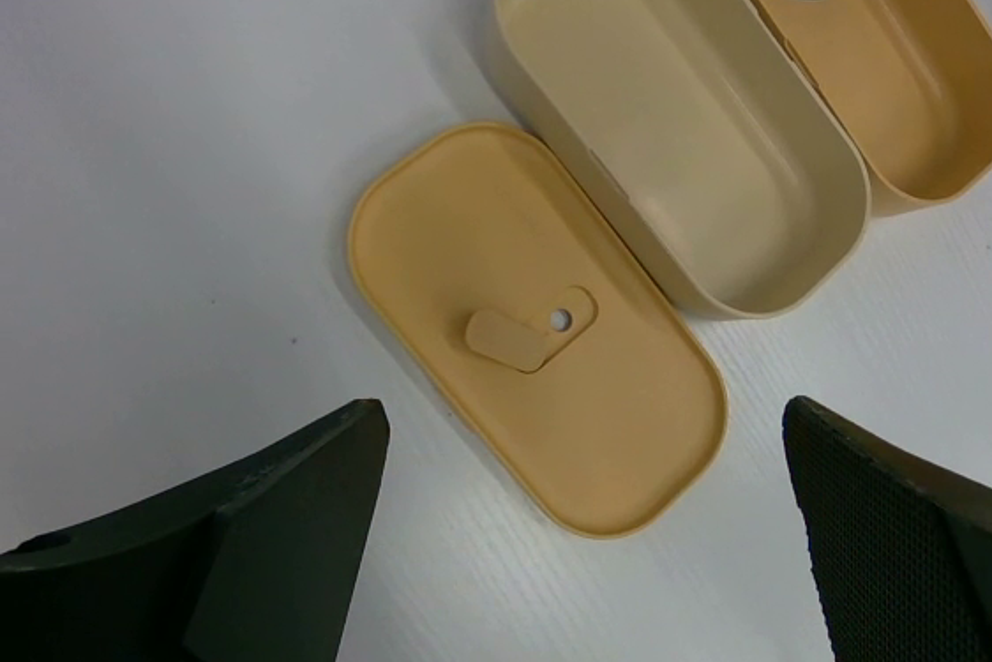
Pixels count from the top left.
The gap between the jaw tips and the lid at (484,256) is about 156 mm.
